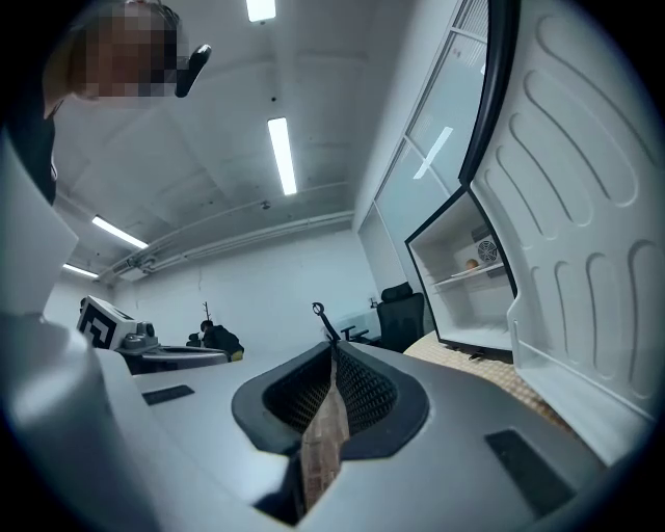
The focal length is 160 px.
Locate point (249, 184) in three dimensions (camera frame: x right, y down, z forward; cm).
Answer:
(-171.3, -169.2, 276.4)

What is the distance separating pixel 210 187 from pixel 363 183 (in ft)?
9.81

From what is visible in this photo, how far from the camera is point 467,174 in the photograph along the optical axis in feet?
0.75

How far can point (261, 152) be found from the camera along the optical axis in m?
2.22

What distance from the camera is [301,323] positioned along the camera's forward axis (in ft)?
9.55

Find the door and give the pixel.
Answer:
(582, 207)

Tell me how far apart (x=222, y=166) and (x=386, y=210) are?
293.4 cm

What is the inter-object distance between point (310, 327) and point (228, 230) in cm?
293.7

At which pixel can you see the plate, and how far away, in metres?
(464, 272), 0.416 metres

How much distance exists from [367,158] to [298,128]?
48.26 inches

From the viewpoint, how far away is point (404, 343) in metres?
1.31

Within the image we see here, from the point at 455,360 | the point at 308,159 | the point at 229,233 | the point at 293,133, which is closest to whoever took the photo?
the point at 455,360

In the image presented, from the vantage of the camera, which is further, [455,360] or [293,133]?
[293,133]

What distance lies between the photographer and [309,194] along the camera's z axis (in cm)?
316.4

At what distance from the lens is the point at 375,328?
2.52 meters

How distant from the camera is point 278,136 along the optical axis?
4.527 feet

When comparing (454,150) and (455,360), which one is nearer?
(455,360)

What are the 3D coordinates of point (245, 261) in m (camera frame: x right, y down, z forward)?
(-1.941, -0.131, 3.191)

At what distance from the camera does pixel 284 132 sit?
1.35 metres
